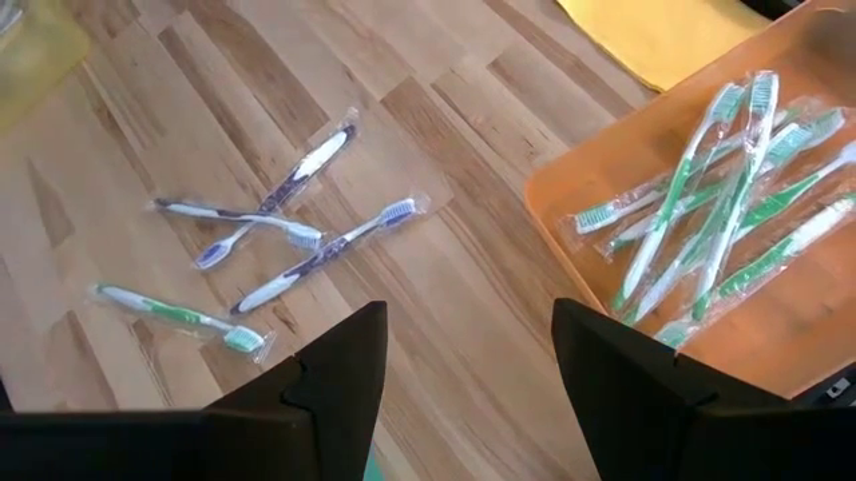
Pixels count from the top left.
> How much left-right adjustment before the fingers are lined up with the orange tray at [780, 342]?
right: 22.4 centimetres
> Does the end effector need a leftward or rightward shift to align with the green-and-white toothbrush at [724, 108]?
right
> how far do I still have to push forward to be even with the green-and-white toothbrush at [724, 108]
22.4 centimetres
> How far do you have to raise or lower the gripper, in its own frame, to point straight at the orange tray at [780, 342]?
down: 11.3 centimetres
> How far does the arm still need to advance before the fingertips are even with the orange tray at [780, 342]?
15.4 centimetres
